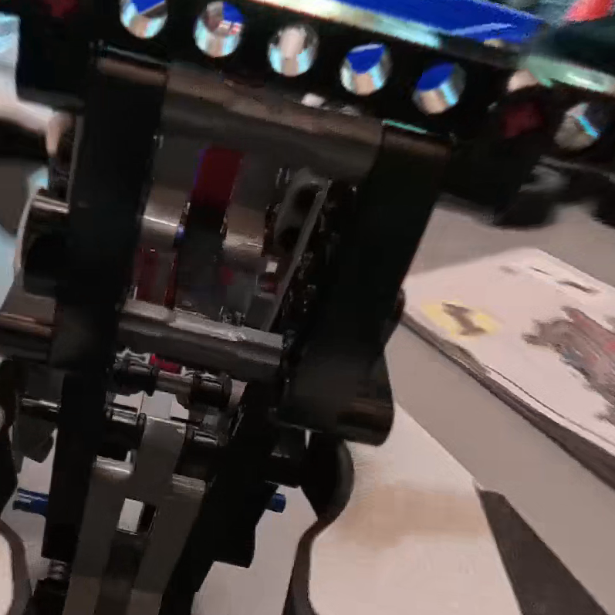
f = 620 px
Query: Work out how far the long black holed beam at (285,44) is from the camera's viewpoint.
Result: The depth is 7.5 centimeters.
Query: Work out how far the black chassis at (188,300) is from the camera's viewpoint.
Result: The depth is 9.2 centimeters.
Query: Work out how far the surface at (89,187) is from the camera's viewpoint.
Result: The depth is 7.4 centimeters.
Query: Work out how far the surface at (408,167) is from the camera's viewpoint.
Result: The depth is 7.9 centimeters.
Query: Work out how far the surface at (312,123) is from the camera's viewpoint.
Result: The depth is 7.6 centimeters.
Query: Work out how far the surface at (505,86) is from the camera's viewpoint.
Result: The depth is 8.0 centimeters.
